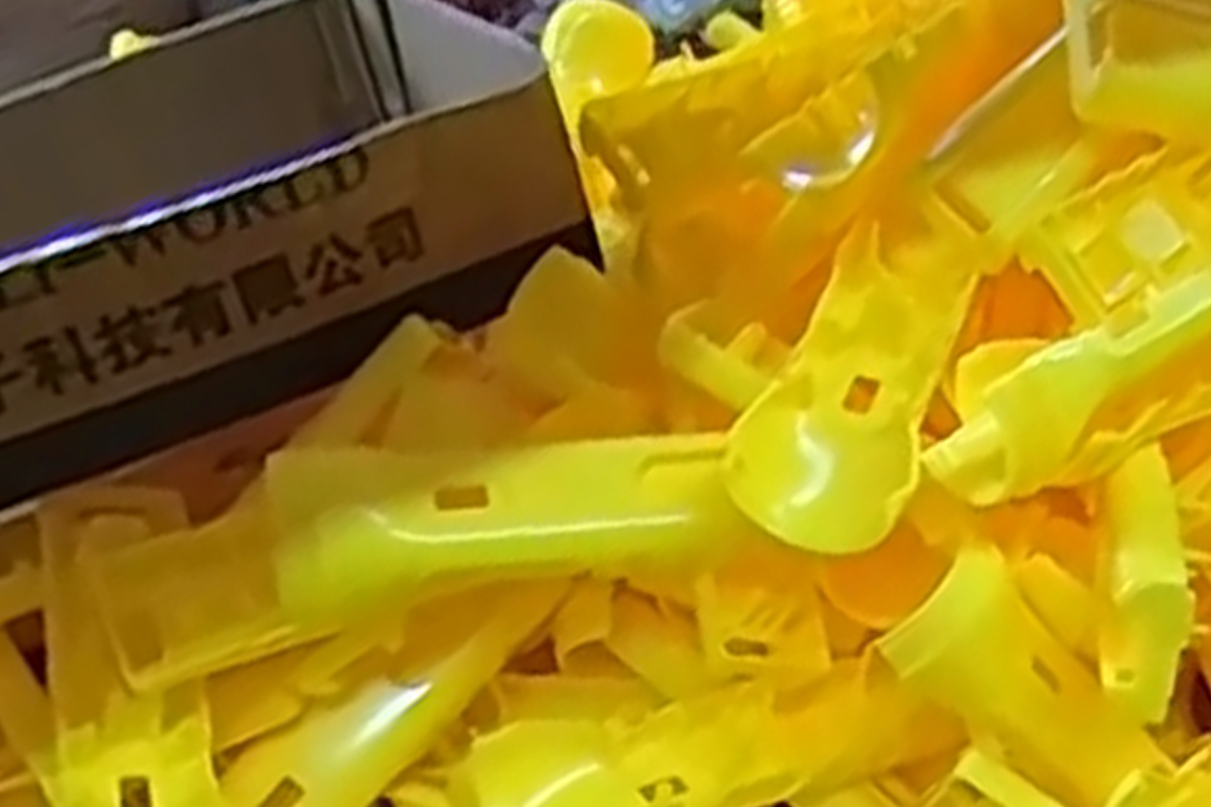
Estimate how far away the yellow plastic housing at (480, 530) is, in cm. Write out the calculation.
Endpoints: (272, 562), (753, 526)
True size ~ 13.8 cm
Apparent size = sqrt((753 - 272)**2 + (562 - 526)**2) = 482 px
Focal length ~ 1660 px
Distance from the camera = focal length * true size / apparent size = 1660 * 13.8 / 482 = 47.5 cm
